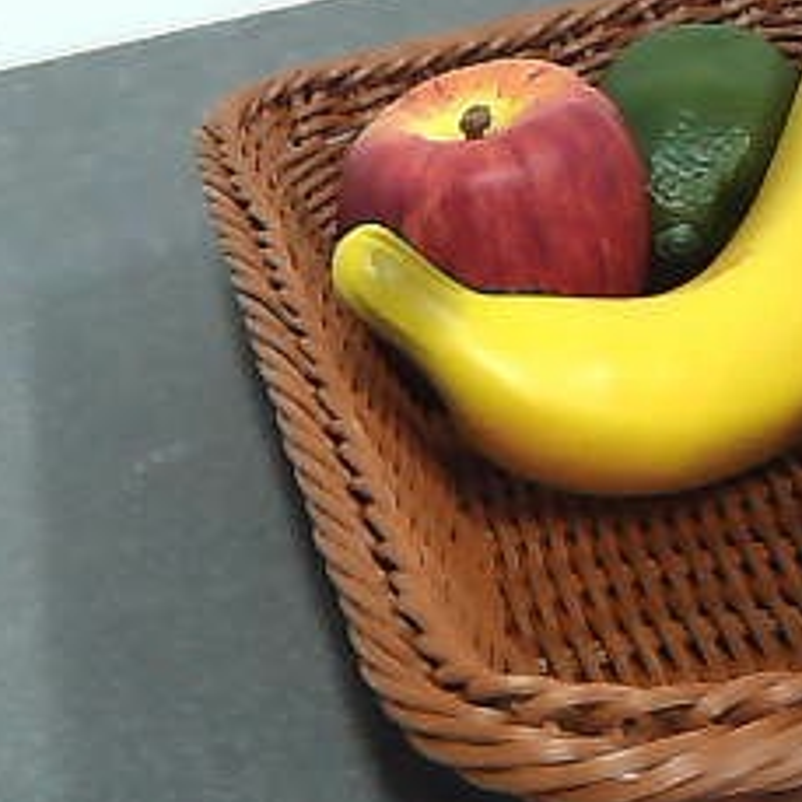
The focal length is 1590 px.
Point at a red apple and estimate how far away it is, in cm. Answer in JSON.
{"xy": [502, 166], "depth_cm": 33.5}
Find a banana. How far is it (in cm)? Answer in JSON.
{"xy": [663, 393], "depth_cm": 30.6}
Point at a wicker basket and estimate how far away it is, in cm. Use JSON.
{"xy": [649, 649], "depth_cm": 29.8}
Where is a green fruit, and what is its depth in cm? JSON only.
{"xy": [702, 89], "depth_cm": 37.8}
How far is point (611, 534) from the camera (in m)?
0.327
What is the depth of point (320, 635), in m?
0.334
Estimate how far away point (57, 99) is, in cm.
66.2
